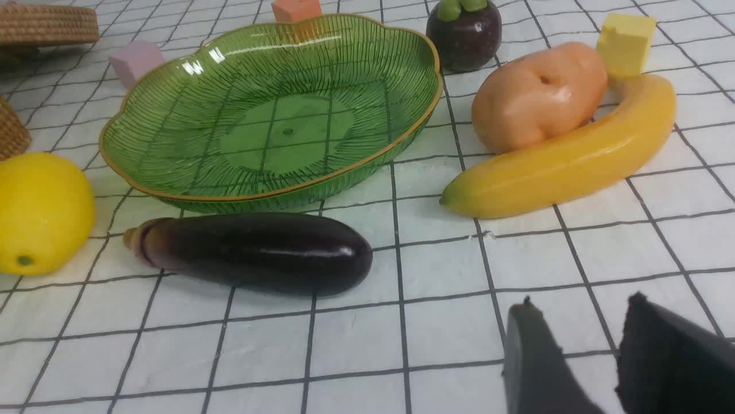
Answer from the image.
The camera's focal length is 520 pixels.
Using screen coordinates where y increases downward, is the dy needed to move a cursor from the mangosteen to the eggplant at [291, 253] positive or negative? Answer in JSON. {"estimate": "positive"}
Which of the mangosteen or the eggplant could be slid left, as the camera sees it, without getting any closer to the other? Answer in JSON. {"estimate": "the eggplant"}
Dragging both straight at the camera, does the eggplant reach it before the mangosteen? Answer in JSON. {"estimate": "yes"}
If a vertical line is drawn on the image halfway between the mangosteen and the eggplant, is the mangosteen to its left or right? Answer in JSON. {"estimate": "right"}
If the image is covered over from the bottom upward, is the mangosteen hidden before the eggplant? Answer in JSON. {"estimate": "no"}
